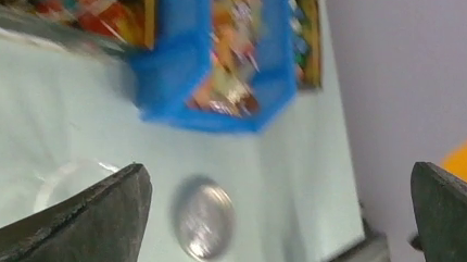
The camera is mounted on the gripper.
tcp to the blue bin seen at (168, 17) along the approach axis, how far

I'd say 29.5cm.

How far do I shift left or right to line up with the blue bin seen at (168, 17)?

11.1cm left, roughly.

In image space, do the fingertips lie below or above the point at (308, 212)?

The fingertips appear above the point at (308, 212) in the picture.

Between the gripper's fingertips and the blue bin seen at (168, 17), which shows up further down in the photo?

In the photo, the gripper's fingertips appear further down.

